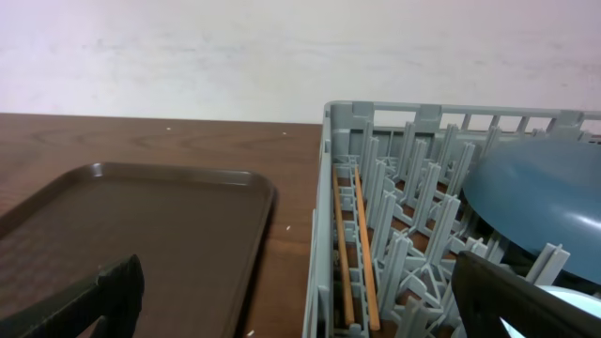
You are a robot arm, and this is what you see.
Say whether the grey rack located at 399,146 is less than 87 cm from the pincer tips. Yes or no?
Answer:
yes
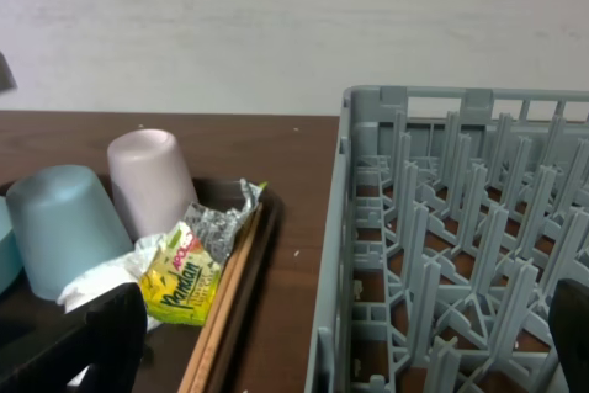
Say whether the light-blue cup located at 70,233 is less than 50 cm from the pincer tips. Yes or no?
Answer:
yes
